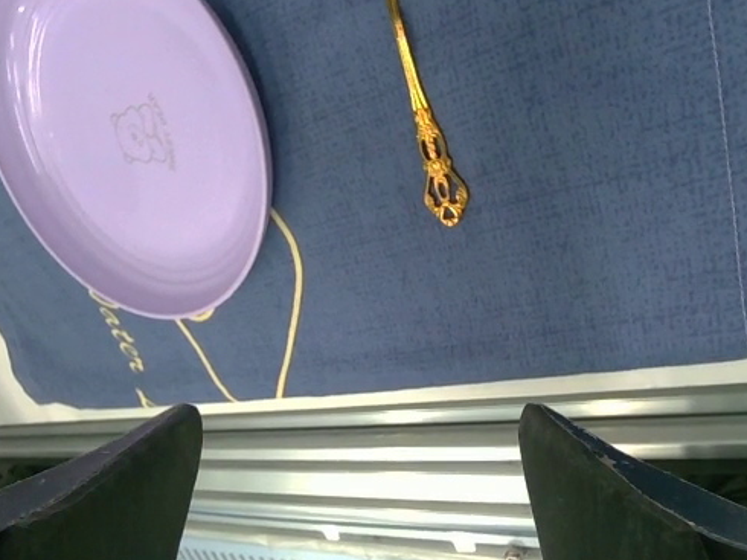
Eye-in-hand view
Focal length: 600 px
Camera distance of the plate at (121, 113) in inches? -> 12.8
What's the approach distance from the fingertips to the gold fork at (445, 193) in inches? -> 5.5
Side of the plate with respect to the end effector: left or right? -> left
Tell me the sideways distance I'd have to cover to line up with the gold fork at (445, 193). Measure in inches. -> 1.4 to the right
